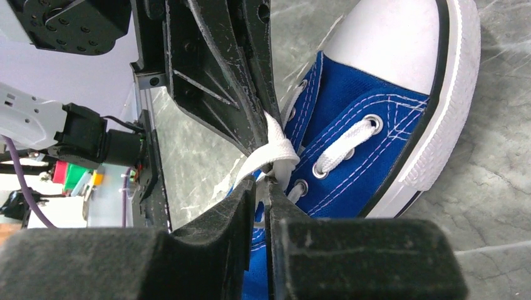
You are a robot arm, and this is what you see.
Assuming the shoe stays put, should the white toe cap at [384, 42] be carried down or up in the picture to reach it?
down

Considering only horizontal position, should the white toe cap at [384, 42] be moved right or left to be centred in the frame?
left

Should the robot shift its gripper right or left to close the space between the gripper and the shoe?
right

